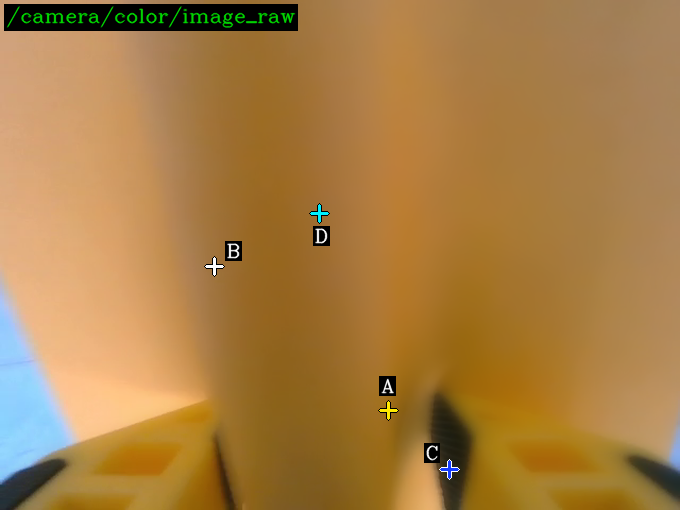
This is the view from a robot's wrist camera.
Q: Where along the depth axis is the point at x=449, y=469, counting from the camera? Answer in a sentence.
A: From where the picture was taken, the point at x=449, y=469 is about 0.072m away.
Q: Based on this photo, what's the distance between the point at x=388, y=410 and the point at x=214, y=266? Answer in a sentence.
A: From the point at x=388, y=410 to the point at x=214, y=266 it is 0.046m.
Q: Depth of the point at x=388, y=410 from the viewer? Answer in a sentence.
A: The point at x=388, y=410 is at a depth of 0.087m.
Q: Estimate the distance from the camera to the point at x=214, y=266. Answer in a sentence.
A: From where the picture was taken, the point at x=214, y=266 is about 0.077m away.
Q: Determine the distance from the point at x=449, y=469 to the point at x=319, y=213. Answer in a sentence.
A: Going straight from the point at x=449, y=469 to the point at x=319, y=213 covers 0.050m.
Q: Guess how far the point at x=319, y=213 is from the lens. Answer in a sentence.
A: The depth of the point at x=319, y=213 is 0.071m.
